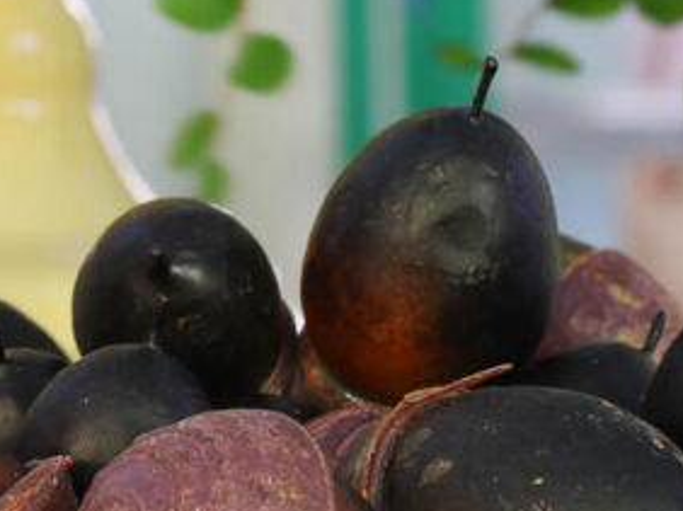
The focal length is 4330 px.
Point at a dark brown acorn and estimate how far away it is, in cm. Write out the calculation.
Position in the image: (432, 253)
Edges: (357, 393), (497, 61)
Size in pixels = √((497 - 357)² + (393 - 61)²) = 360 px
Physical size ≈ 3.4 cm
Depth = focal length × physical size / size in pixels = 4330 × 3.4 / 360 = 40.9 cm
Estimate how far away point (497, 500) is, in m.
0.37
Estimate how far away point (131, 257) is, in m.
0.42
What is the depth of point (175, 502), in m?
0.37
